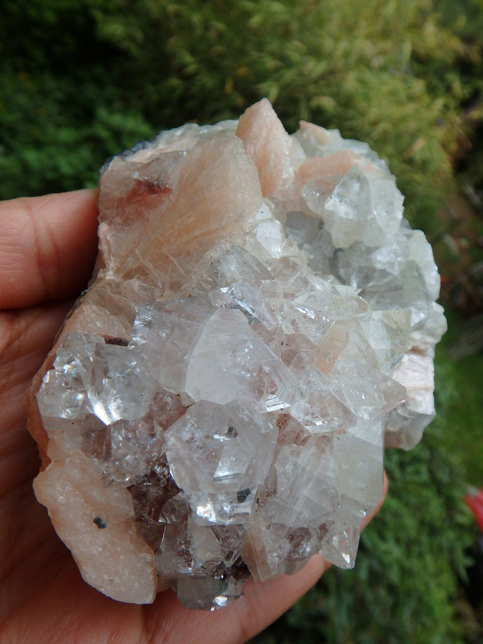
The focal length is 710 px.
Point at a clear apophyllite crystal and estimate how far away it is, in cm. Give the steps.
Position in the image: (236, 358)
Edges: (143, 602), (317, 127)
Size in pixels = sqrt((317 - 143)^2 + (602 - 127)^2) = 506 px
True size: about 8.8 cm
Depth = focal length * true size / size in pixels = 710 * 8.8 / 506 = 12.3 cm
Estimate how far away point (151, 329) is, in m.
0.12
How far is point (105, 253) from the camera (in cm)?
13.5
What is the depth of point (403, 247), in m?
0.15
